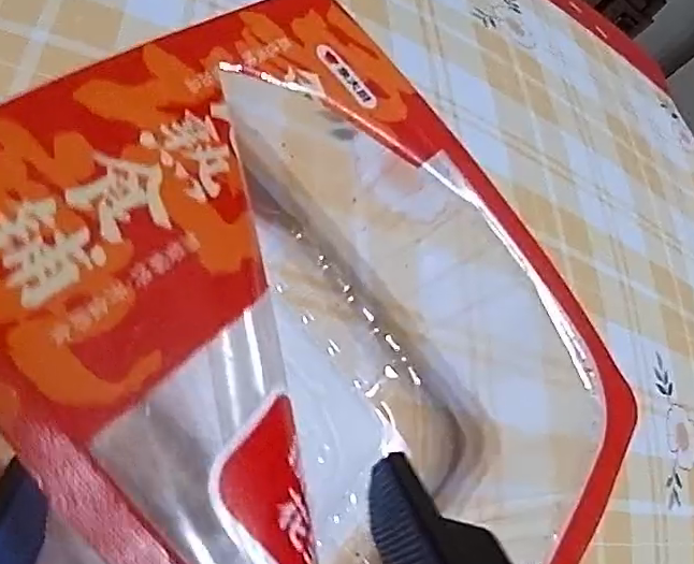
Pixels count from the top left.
Could you estimate how far the spot at pixel (652, 538) is from the camera in cm? Return JSON.
Answer:
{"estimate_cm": 22.7}
Where along the depth axis is the spot at pixel (596, 164), counting from the camera in cm? Return JSON.
Answer:
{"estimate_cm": 32.1}
Find the distance between the spot at pixel (652, 538) and the spot at pixel (532, 2). Report lengths in cm. Return JSON.
Answer:
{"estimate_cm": 31.1}
Depth of the spot at pixel (625, 486) from the viewer in cm? Return JSON.
Answer:
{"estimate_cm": 22.7}
What distance is the spot at pixel (671, 211) from the camera at in cm? Return JSON.
Answer:
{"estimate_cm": 36.2}
Can you tell me whether the spot at pixel (625, 237) or the spot at pixel (71, 358) is closer to the camera? Return JSON.
Answer:
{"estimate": "spot at pixel (71, 358)"}
